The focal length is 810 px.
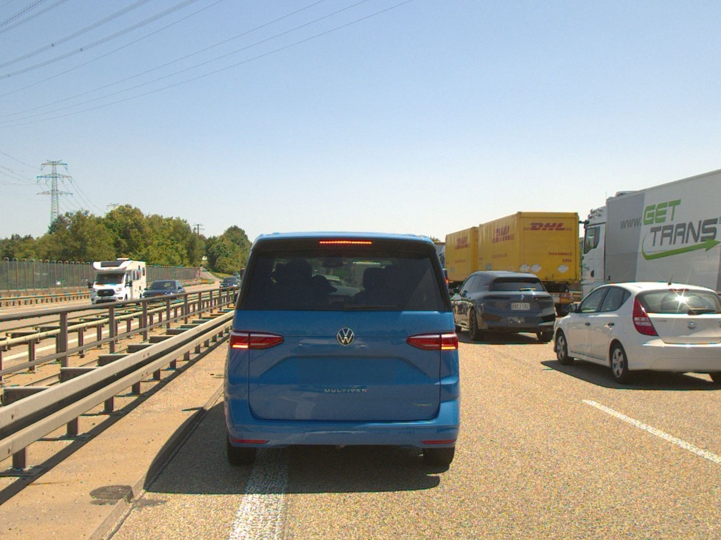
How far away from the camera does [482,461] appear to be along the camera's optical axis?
7030 millimetres

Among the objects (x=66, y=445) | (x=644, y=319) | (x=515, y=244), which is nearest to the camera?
(x=66, y=445)

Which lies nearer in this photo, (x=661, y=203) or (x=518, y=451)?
(x=518, y=451)

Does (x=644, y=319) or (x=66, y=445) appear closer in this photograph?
(x=66, y=445)

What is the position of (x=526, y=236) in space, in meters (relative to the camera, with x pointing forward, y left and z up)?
(33.15, -6.72, 1.32)

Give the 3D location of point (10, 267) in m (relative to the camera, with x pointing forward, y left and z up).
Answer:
(63.28, 27.55, 0.20)

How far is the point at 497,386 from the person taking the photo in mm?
11745

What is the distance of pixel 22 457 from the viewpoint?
5.19 metres

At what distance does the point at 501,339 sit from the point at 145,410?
1305 cm

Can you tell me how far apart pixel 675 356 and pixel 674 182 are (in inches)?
308

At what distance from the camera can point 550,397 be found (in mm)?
10793

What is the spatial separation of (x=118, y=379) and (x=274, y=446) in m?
2.24

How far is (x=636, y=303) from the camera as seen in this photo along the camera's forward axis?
1242 centimetres

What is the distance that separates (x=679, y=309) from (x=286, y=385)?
26.6ft

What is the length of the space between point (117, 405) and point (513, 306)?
1267 cm

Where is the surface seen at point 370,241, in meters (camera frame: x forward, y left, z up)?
(6.09, -0.08, 0.20)

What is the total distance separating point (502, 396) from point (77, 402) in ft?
20.1

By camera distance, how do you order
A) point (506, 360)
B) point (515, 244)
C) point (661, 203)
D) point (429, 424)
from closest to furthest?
1. point (429, 424)
2. point (506, 360)
3. point (661, 203)
4. point (515, 244)

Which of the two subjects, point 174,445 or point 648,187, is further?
point 648,187

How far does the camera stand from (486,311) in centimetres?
1975

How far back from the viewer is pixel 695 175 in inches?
693

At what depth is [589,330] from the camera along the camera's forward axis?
13771 millimetres

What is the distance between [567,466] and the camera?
6874 mm
